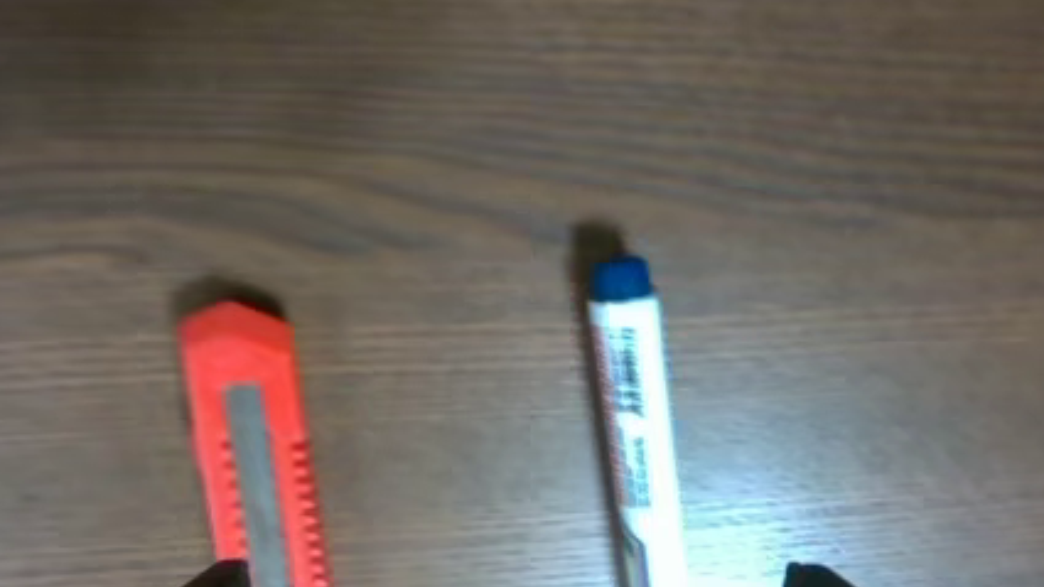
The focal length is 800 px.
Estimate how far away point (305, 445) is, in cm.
18.3
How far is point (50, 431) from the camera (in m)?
0.181
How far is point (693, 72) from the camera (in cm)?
18.6
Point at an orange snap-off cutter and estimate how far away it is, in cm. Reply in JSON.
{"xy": [268, 521], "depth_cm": 18.3}
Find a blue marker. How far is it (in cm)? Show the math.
Position in the image: (634, 482)
Endpoints: (616, 509), (680, 501)
Span in pixels = √((680 − 616)² + (509 − 501)²) = 64 px
Real span ≈ 1.5 cm
Distance from the camera = focal length × real span ÷ span in pixels = 800 × 1.5 ÷ 64 = 18.8 cm
